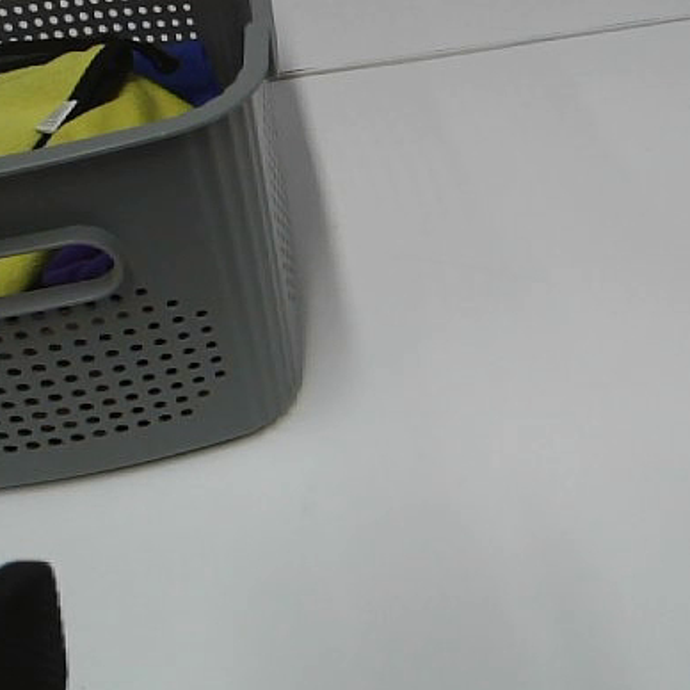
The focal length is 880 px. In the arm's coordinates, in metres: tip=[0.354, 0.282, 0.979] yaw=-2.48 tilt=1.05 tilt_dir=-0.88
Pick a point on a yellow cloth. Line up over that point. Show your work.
Yellow cloth: pixel (31, 132)
Going straight down, the gripper lands: below the image
Error right in the image ~ -0.194 m
Error up in the image ~ 0.340 m
Image right, in the arm's axes = (cos(yaw), sin(yaw)) = (cos(-2.48), sin(-2.48)) = (-0.789, -0.614)
Image up, in the arm's axes = (-sin(yaw), cos(yaw)) = (0.614, -0.789)
Move = error right * image right + error up * image up = -0.194 * (-0.789, -0.614) + 0.340 * (0.614, -0.789) = (0.362, -0.149) m
Goal = tip + move = (0.354, 0.282) + (0.362, -0.149) = (0.716, 0.133) m
Length of the move = sqrt(0.362**2 + (-0.149)**2) = 0.391 m
Lined up already (within 0.02 m)? 0.391 >= 0.02, so no
